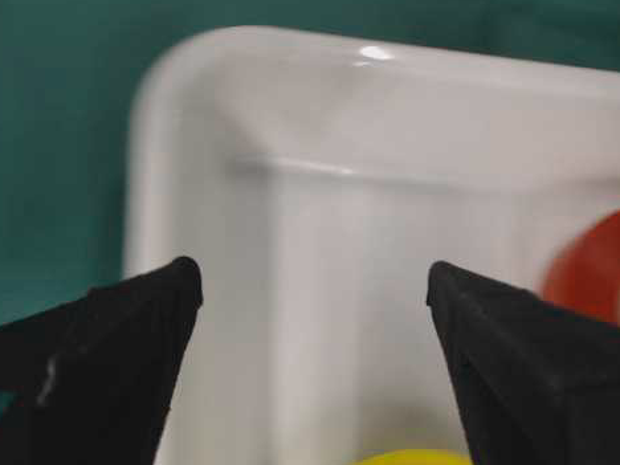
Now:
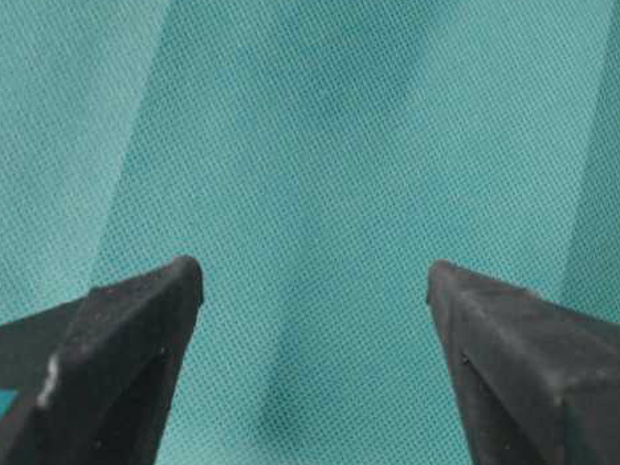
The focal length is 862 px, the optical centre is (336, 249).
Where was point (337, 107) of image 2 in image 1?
out of view
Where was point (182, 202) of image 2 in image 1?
out of view
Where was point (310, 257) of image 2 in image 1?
out of view
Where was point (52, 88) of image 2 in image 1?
out of view
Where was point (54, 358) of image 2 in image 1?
on the gripper
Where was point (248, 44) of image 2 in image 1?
out of view
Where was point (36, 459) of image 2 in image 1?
on the gripper
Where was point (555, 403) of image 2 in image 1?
on the gripper
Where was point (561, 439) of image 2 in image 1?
on the gripper
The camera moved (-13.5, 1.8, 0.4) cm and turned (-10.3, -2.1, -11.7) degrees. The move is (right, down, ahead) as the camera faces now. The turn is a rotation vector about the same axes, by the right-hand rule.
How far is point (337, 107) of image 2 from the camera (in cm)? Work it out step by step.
In image 1: out of view, so can't triangulate
Depth by eye ≈ 22.0 cm
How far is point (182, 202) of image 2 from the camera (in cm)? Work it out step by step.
In image 1: out of view, so can't triangulate
Depth by eye ≈ 20.9 cm
